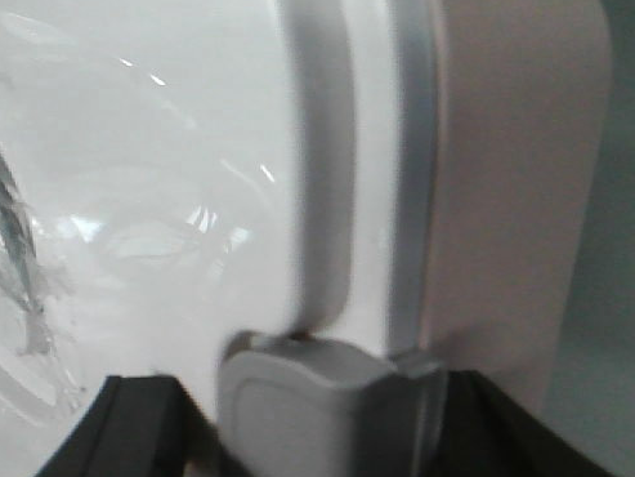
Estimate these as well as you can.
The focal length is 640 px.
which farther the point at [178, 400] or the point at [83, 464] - The point at [178, 400].
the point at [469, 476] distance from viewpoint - 8 cm.
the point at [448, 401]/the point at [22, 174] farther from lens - The point at [22, 174].
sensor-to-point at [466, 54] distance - 8 cm.
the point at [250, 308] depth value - 9 cm.
